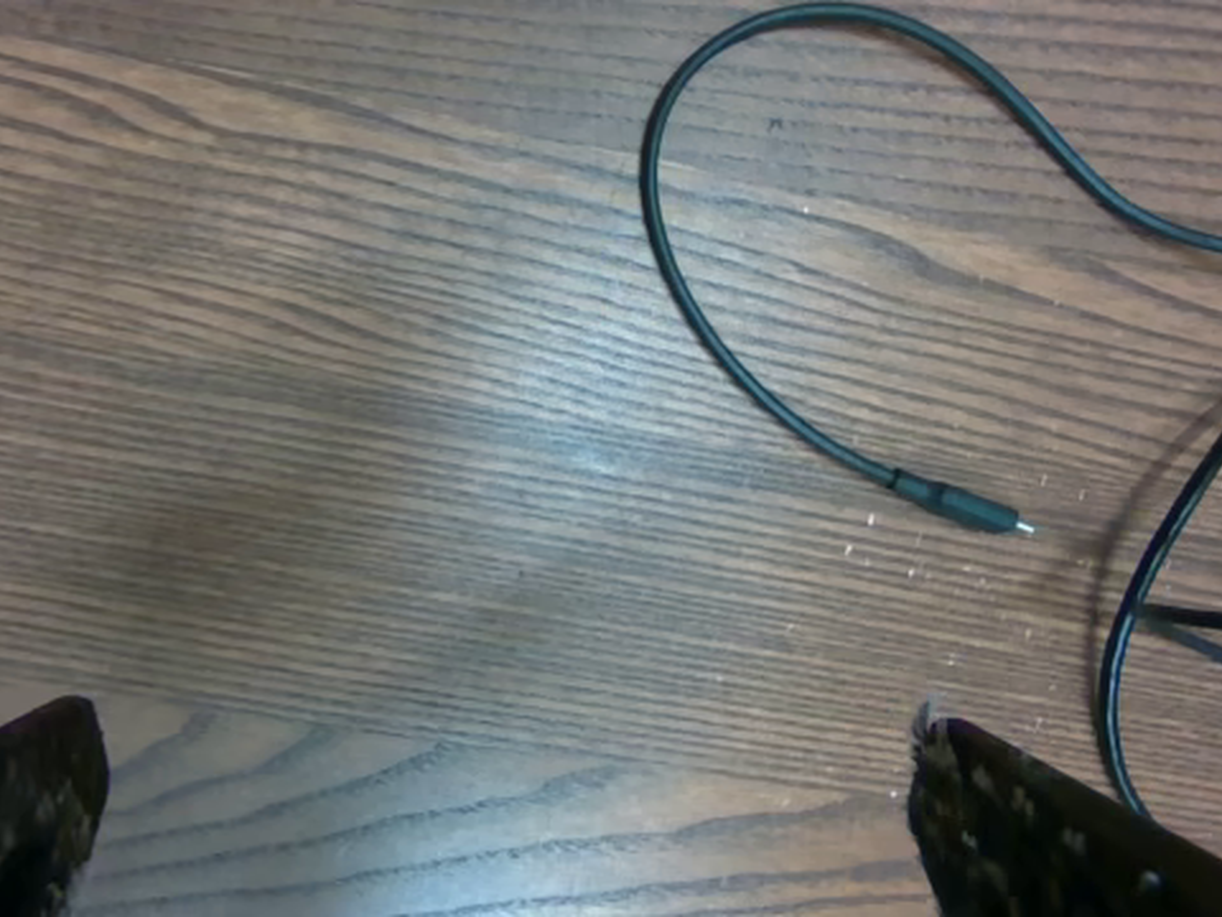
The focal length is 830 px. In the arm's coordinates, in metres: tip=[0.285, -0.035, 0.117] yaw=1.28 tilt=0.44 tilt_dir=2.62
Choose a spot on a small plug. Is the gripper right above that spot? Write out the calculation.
Small plug: pixel (940, 497)
Spot straight below the gripper: (467, 574)
Gap right in the image ≈ 0.130 m
Gap up in the image ≈ 0.021 m
Image right, in the arm's axes = (cos(yaw), sin(yaw)) = (cos(1.28), sin(1.28)) = (0.287, 0.958)
Image up, in the arm's axes = (-sin(yaw), cos(yaw)) = (-0.958, 0.287)
Move = gap right × image right + gap up × image up = 0.130 × (0.287, 0.958) + 0.021 × (-0.958, 0.287) = (0.017, 0.131) m
New position = tip + move = (0.285, -0.035) + (0.017, 0.131) = (0.302, 0.096) m
Length of the move = √(0.017² + 0.131²) = 0.132 m
Lined up (within 0.02 m)? 0.132 ≥ 0.02, so no
